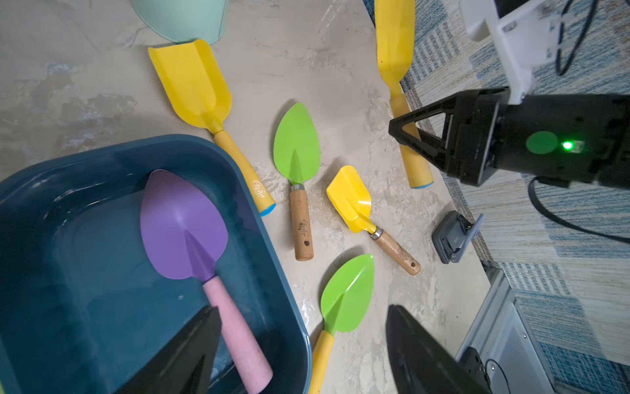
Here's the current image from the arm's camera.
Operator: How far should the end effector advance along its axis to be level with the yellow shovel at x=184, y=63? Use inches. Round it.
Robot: 9 inches
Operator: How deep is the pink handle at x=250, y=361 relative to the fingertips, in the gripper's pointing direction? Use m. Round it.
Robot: 0.05 meters
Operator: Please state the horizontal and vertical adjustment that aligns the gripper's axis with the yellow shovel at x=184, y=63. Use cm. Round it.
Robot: Left: 13 centimeters / up: 10 centimeters
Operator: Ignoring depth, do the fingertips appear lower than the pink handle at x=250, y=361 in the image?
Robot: Nope
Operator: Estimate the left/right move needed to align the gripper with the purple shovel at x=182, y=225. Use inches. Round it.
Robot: Left: 5 inches
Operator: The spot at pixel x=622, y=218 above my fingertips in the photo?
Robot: Yep
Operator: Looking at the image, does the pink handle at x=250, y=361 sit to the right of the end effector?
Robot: Nope
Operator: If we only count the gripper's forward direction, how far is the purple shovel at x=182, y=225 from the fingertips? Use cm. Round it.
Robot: 11 centimeters
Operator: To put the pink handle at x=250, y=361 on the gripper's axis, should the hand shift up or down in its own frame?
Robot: Down
